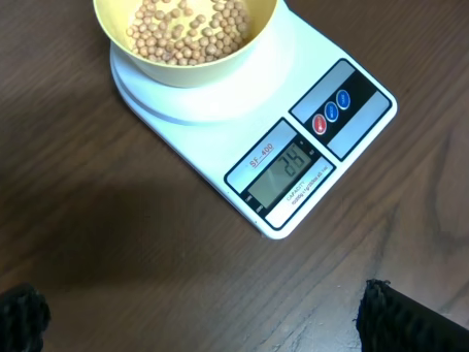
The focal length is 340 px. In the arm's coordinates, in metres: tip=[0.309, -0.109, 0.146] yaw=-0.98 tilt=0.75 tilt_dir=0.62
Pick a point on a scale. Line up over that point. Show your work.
Scale: at (285, 94)
Spot straight below the gripper: (207, 294)
Error right in the picture ≈ 0.058 m
Error up in the picture ≈ 0.147 m
Picture right, in the arm's axes = (cos(yaw), sin(yaw)) = (cos(-0.98), sin(-0.98)) = (0.557, -0.830)
Picture up, in the arm's axes = (-sin(yaw), cos(yaw)) = (0.830, 0.557)
Move = error right · picture right + error up · picture up = 0.058 · (0.557, -0.830) + 0.147 · (0.830, 0.557) = (0.154, 0.034) m
Target = tip + move = (0.309, -0.109) + (0.154, 0.034) = (0.463, -0.075) m
Distance to move = √(0.154² + 0.034²) = 0.158 m
Lined up to begin with (within 0.02 m)? 0.158 ≥ 0.02, so no
